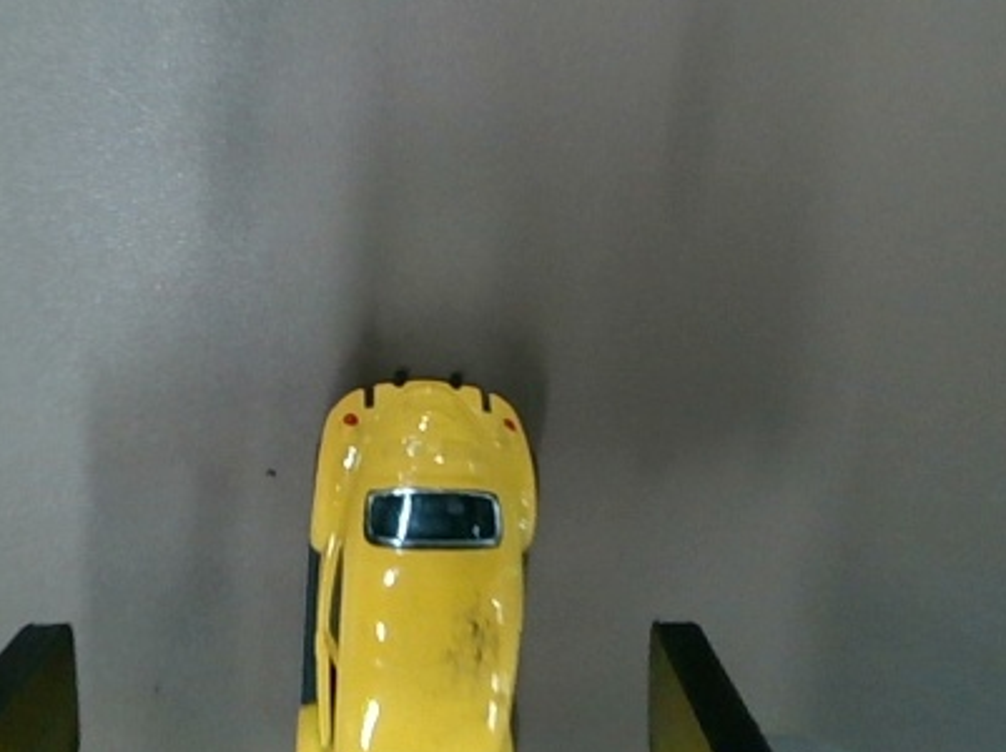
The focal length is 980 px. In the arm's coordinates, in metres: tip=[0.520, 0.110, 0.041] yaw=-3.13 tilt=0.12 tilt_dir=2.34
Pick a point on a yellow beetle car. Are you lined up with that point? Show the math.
Yellow beetle car: pixel (422, 532)
Going straight down, the gripper lands at: (364, 599)
Gap right in the picture ≈ 0.011 m
Gap up in the picture ≈ 0.012 m
Picture right, in the arm's axes = (cos(yaw), sin(yaw)) = (cos(-3.13), sin(-3.13)) = (-1.000, -0.012)
Picture up, in the arm's axes = (-sin(yaw), cos(yaw)) = (0.012, -1.000)
Move = gap right × picture right + gap up × picture up = 0.011 × (-1.000, -0.012) + 0.012 × (0.012, -1.000) = (-0.011, -0.012) m
New position = tip + move = (0.520, 0.110) + (-0.011, -0.012) = (0.509, 0.098) m
Distance to move = √((-0.011)² + (-0.012)²) = 0.016 m
Lined up (within 0.02 m)? 0.016 < 0.02, so yes
